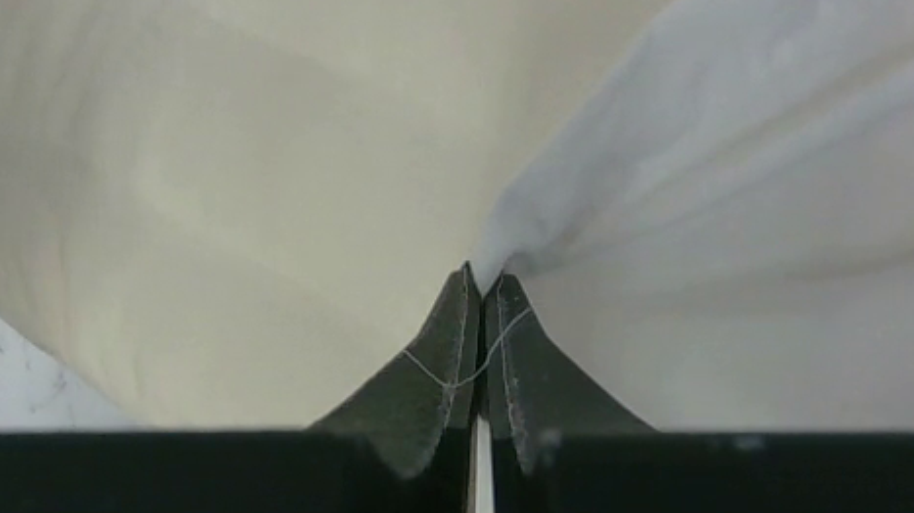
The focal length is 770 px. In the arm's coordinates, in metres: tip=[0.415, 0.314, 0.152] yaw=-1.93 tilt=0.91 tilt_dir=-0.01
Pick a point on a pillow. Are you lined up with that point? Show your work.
Pillow: pixel (265, 28)
Spot straight below the gripper: (556, 263)
Offset right in the image ~ -0.087 m
Offset up in the image ~ 0.064 m
Image right, in the arm's axes = (cos(yaw), sin(yaw)) = (cos(-1.93), sin(-1.93)) = (-0.352, -0.936)
Image up, in the arm's axes = (-sin(yaw), cos(yaw)) = (0.936, -0.352)
Move = offset right * image right + offset up * image up = -0.087 * (-0.352, -0.936) + 0.064 * (0.936, -0.352) = (0.091, 0.059) m
Goal = tip + move = (0.415, 0.314) + (0.091, 0.059) = (0.506, 0.373) m
Length of the move = sqrt(0.091**2 + 0.059**2) = 0.108 m
Lined up (within 0.02 m)? 0.108 >= 0.02, so no
